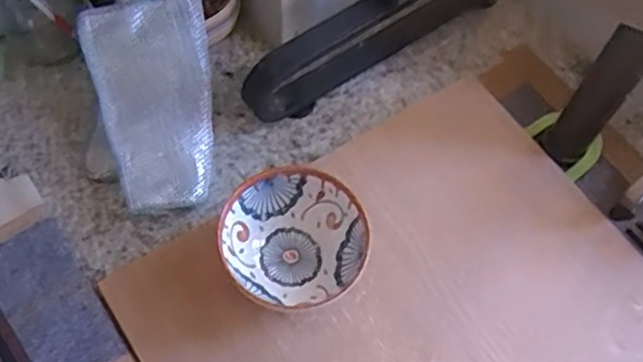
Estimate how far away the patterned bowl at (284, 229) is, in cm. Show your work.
Edges: (217, 237), (370, 237)
True size ≈ 12.0 cm
Size in the image = 370 - 217 = 153 px
Focal length ≈ 640 px
Distance = focal length × true size / size in the image = 640 × 12.0 / 153 = 50.2 cm
